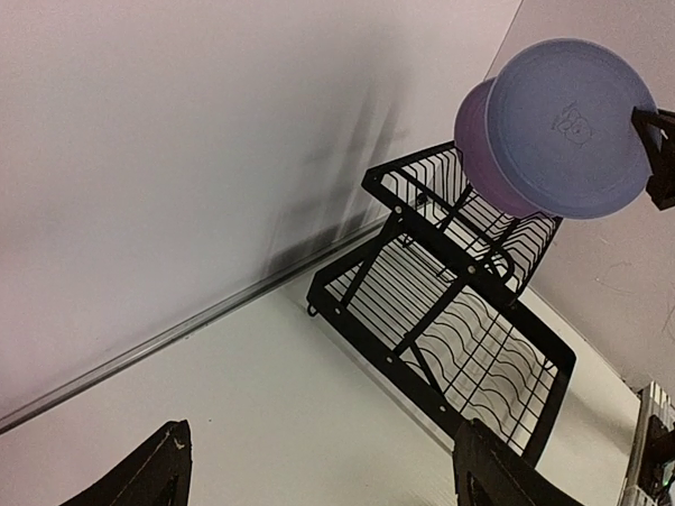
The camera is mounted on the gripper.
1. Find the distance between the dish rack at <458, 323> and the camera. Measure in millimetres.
614 millimetres, roughly.
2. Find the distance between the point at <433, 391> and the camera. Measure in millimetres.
447 millimetres, roughly.
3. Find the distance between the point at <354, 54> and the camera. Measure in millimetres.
396 millimetres, roughly.
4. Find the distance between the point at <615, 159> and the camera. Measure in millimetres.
327 millimetres, roughly.
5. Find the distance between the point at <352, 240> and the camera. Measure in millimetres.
722 millimetres, roughly.
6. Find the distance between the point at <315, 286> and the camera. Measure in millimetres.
530 millimetres, roughly.
